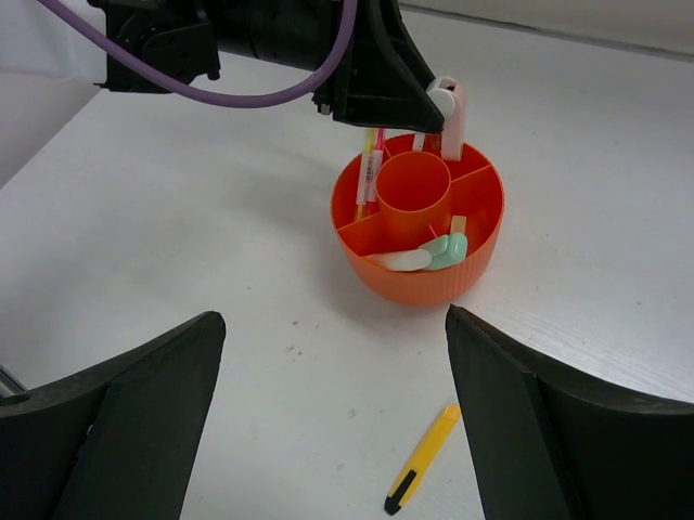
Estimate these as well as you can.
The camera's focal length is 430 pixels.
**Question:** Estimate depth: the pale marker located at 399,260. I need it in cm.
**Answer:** 32.4 centimetres

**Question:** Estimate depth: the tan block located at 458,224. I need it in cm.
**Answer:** 38.9 centimetres

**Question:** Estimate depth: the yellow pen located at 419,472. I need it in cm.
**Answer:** 35.4 centimetres

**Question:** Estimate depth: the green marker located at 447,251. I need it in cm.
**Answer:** 30.7 centimetres

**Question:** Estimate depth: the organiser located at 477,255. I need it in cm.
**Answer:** 33.7 centimetres

